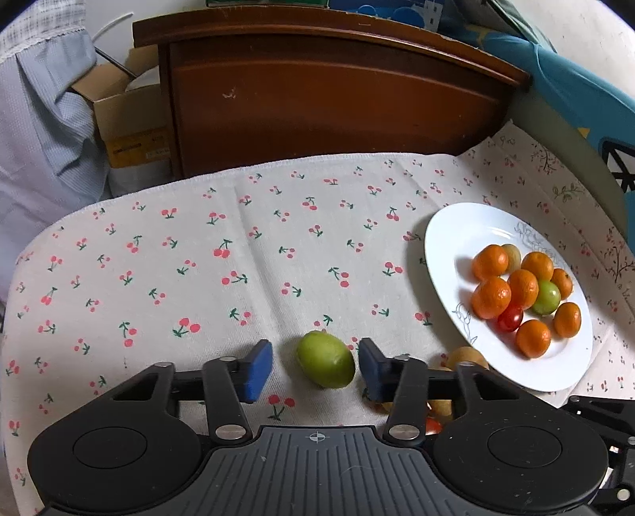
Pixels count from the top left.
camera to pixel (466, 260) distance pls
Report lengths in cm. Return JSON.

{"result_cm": 23.6}

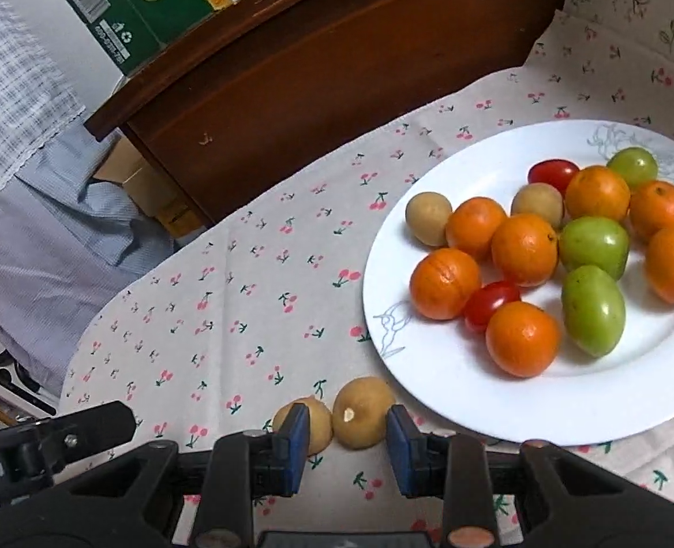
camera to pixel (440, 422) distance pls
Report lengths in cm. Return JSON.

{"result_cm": 17.1}

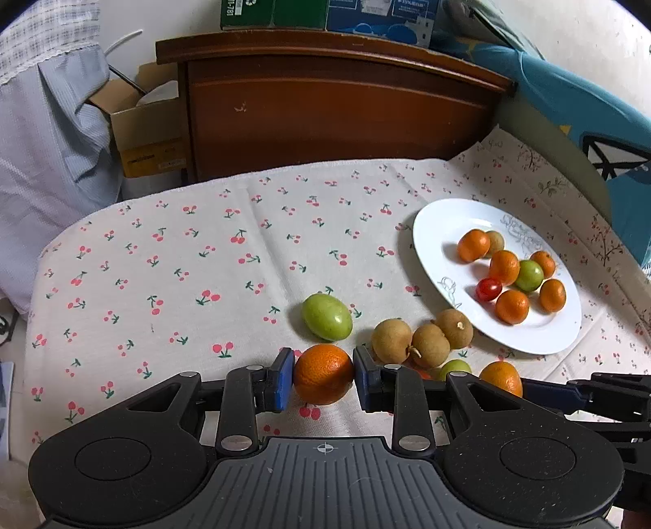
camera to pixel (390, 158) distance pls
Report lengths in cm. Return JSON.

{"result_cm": 41.5}

